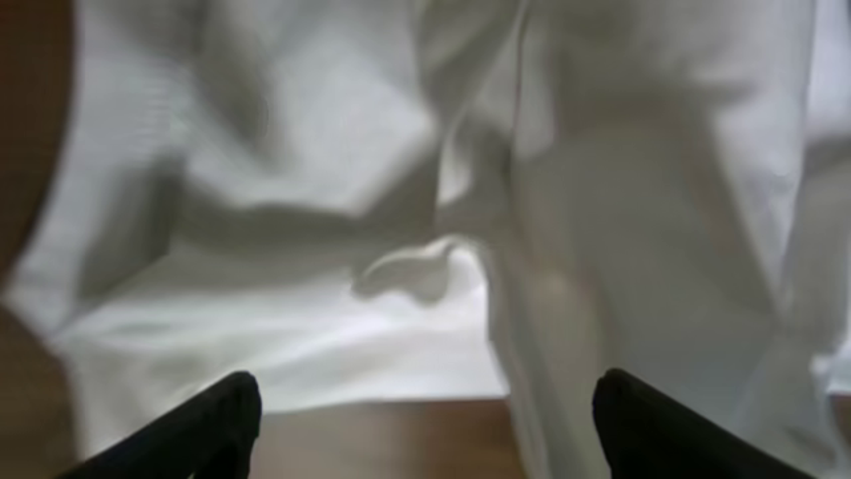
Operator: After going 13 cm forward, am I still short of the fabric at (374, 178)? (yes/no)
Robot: No
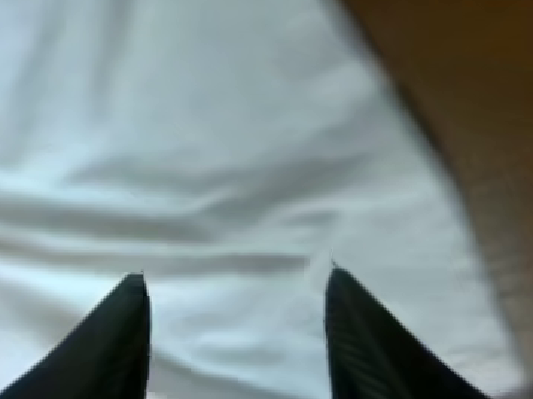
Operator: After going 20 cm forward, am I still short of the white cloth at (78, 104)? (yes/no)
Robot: No
